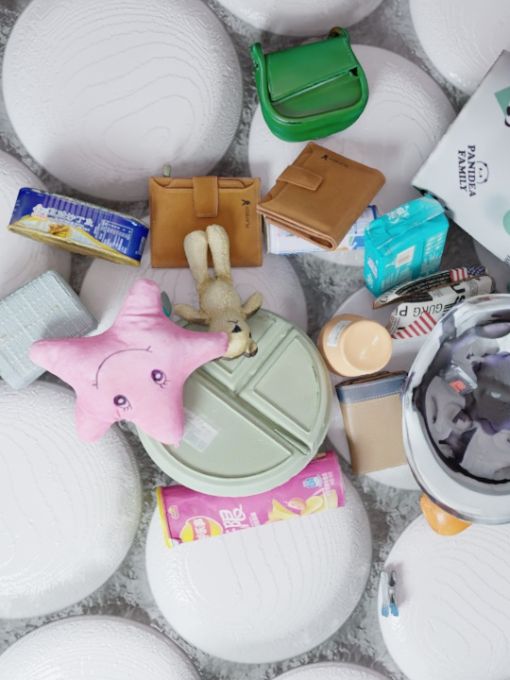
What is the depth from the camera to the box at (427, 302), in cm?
102.6
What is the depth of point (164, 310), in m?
1.004
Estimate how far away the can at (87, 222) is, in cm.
97.1
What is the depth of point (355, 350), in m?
0.964
